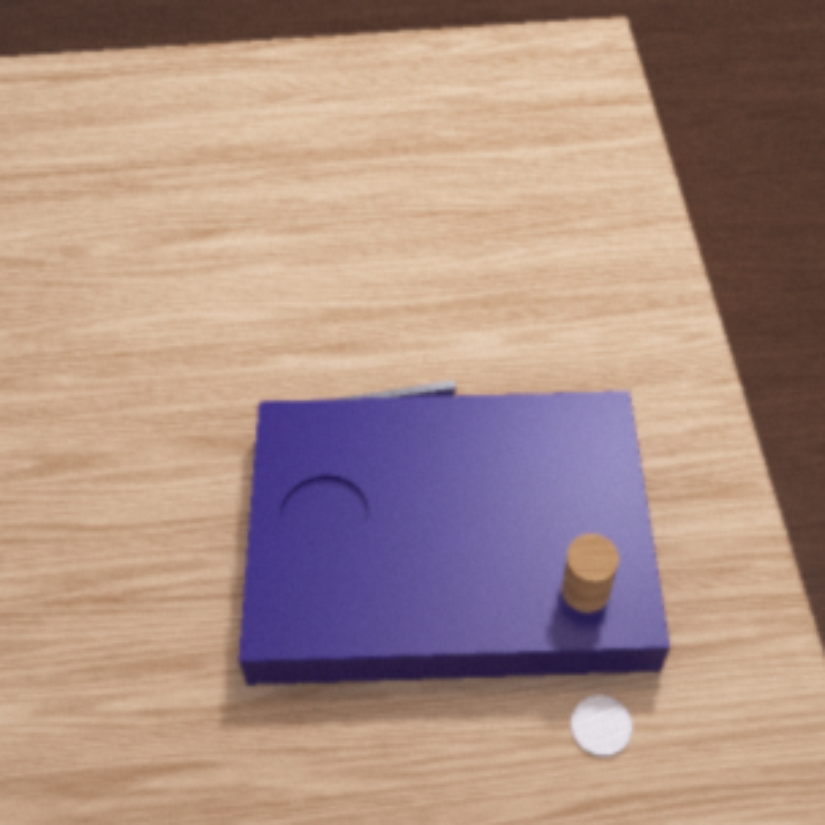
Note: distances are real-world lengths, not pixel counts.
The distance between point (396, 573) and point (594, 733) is 108 millimetres.
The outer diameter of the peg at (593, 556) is 22 millimetres.
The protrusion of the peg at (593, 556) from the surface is 31 millimetres.
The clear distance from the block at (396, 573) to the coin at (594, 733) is 10 millimetres.
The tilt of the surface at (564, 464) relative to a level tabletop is 0 deg.
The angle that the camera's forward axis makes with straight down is 34 deg.
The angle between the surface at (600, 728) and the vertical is 90 deg.
